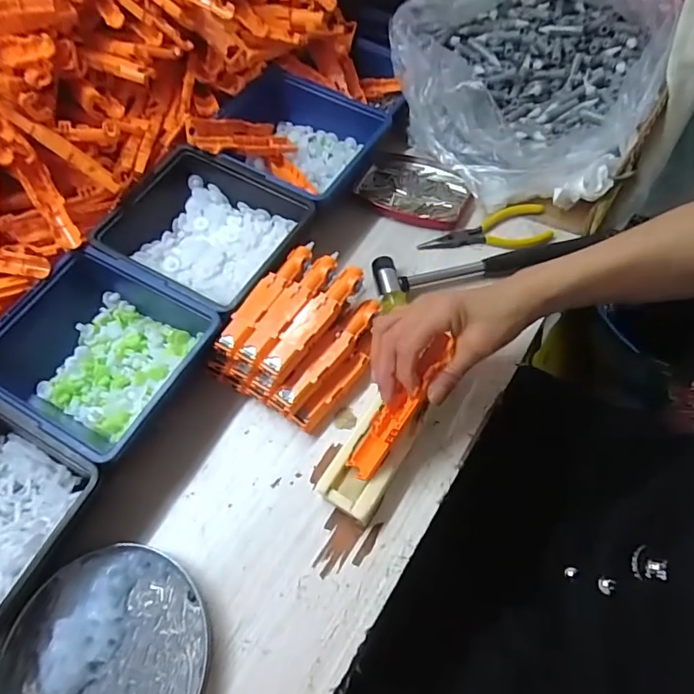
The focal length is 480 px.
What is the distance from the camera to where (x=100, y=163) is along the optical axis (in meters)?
0.454

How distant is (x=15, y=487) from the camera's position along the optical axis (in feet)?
1.281

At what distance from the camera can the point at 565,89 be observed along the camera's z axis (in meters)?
0.533

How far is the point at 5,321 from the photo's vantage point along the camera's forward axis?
1.329ft

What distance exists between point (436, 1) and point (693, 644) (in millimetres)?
630

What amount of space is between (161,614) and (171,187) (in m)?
0.389

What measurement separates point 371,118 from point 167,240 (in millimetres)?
254

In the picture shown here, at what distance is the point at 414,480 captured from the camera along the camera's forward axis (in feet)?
1.221

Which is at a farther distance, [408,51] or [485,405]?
[408,51]

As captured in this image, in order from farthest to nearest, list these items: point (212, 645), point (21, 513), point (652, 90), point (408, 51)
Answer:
point (408, 51), point (652, 90), point (21, 513), point (212, 645)

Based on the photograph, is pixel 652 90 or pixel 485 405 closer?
pixel 485 405

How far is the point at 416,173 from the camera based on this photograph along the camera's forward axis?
0.538m

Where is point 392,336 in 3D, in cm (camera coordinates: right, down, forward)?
(3.3, -0.7, 34.8)

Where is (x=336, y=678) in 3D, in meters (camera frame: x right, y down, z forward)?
(-0.007, 0.217, 0.314)

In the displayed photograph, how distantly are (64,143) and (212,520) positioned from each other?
35.4 cm

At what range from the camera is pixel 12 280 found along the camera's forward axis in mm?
416

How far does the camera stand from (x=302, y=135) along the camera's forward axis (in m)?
0.568

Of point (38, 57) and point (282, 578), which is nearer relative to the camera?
point (282, 578)

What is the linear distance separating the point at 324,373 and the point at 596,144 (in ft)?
1.123

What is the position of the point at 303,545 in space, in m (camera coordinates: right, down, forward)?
(-0.032, 0.148, 0.358)

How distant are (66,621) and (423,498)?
263 mm

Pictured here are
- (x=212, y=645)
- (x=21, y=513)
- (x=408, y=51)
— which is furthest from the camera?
(x=408, y=51)

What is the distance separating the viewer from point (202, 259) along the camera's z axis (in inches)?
18.71
